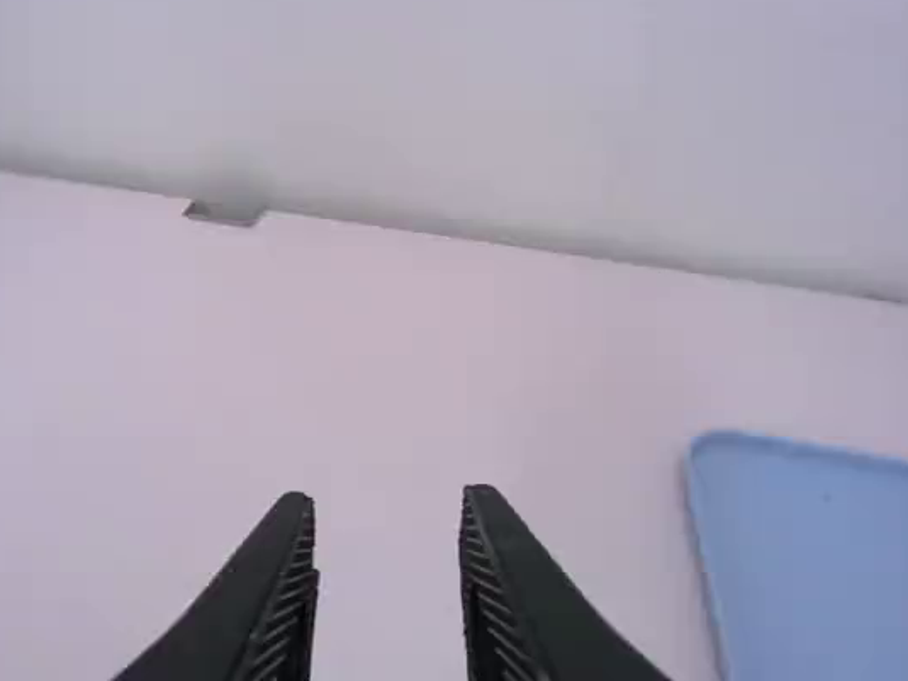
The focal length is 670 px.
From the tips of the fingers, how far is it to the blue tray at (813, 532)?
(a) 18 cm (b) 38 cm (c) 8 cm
(b) 38 cm
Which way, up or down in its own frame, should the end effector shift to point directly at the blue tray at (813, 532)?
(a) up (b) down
(b) down
